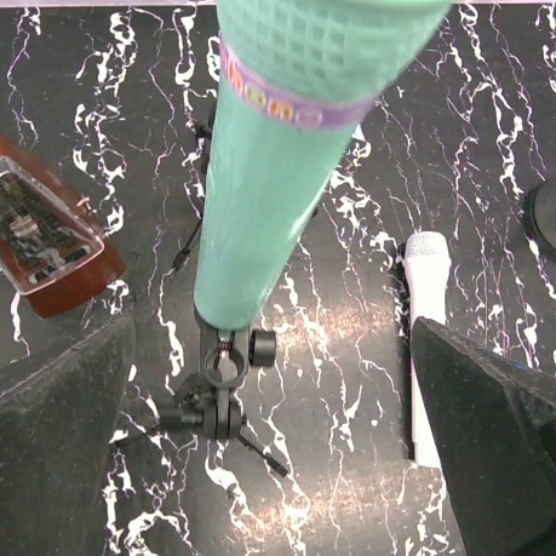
Fingertips: closer than 6.9 inches to the mint green microphone at (x=315, y=44)?
Answer:
Yes.
